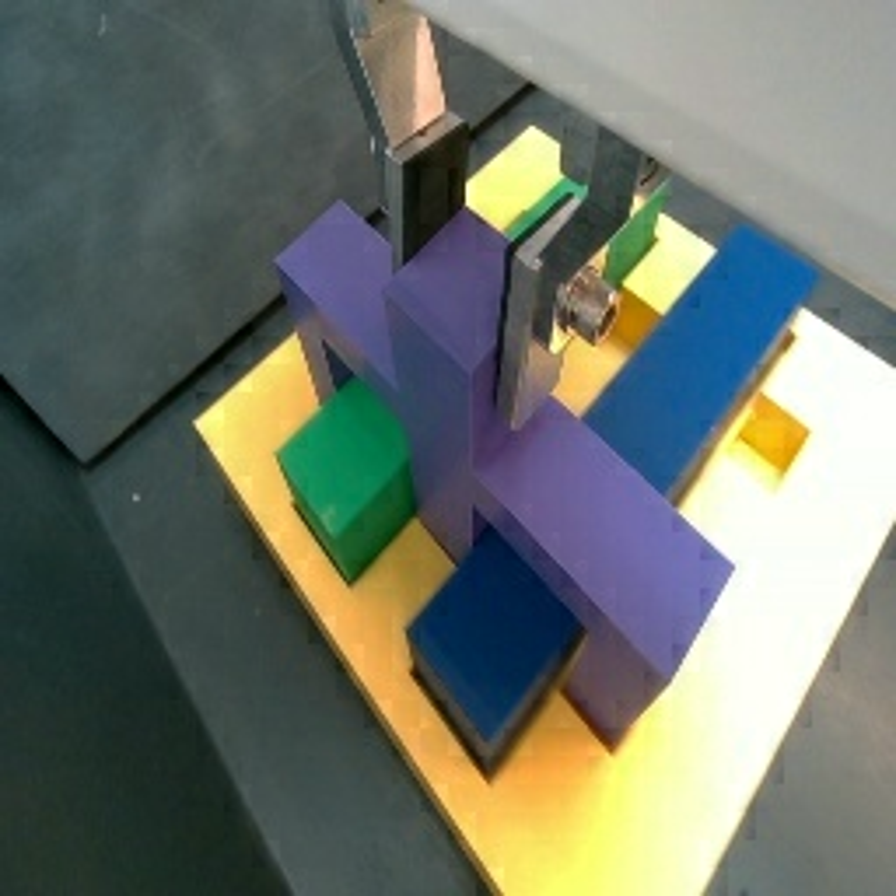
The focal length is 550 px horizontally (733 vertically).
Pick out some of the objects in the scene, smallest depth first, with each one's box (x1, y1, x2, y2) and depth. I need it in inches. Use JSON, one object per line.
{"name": "blue block", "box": [406, 528, 581, 770], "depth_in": 6.5}
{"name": "green block", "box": [276, 378, 416, 581], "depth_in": 7.7}
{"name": "blue block", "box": [584, 228, 819, 497], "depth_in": 8.0}
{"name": "yellow board", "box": [196, 312, 896, 896], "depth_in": 8.3}
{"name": "green block", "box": [602, 182, 668, 287], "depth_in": 10.0}
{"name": "yellow board", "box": [466, 126, 564, 231], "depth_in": 12.1}

